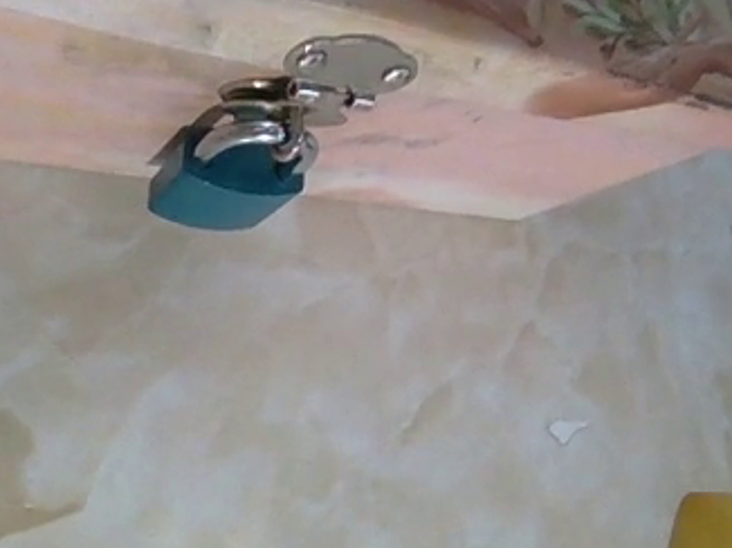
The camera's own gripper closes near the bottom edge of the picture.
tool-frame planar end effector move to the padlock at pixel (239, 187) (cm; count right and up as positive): [-1.4, 0.3]
